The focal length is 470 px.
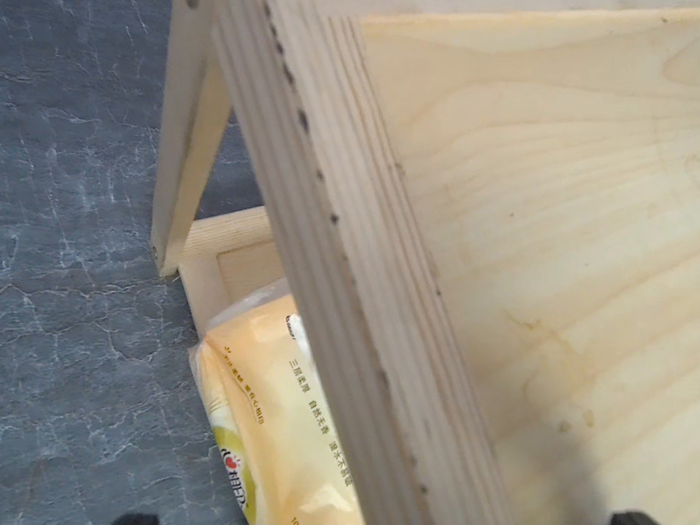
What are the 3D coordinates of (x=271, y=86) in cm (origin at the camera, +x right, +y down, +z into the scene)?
(-1.3, -2.7, 7.9)

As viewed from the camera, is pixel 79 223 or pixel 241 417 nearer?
pixel 241 417

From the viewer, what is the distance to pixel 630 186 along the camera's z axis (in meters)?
0.12

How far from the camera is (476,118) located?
0.10 metres

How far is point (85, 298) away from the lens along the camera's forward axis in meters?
0.26

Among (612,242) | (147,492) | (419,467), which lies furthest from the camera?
(147,492)

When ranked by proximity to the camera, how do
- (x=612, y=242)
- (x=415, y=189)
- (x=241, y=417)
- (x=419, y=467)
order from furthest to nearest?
(x=241, y=417), (x=612, y=242), (x=415, y=189), (x=419, y=467)

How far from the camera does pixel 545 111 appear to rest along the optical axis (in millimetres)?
112

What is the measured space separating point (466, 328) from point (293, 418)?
0.15 meters

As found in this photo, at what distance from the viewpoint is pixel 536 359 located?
96 millimetres

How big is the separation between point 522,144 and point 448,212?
0.093 feet

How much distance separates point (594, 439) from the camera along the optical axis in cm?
9.8

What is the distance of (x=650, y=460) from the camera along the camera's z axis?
10.4 centimetres

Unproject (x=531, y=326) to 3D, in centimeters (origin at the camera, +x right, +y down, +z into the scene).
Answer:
(3.9, 1.3, 9.7)

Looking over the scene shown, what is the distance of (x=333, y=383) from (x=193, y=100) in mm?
65

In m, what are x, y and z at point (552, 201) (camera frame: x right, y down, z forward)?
(0.048, -0.013, 0.108)

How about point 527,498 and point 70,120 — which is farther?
point 70,120

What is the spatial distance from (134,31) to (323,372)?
0.957 ft

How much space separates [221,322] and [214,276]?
50 millimetres

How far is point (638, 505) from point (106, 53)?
0.32m

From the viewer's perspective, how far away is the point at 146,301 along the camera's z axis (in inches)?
10.53

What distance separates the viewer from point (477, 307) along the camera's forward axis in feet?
0.30

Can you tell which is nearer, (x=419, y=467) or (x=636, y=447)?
(x=419, y=467)
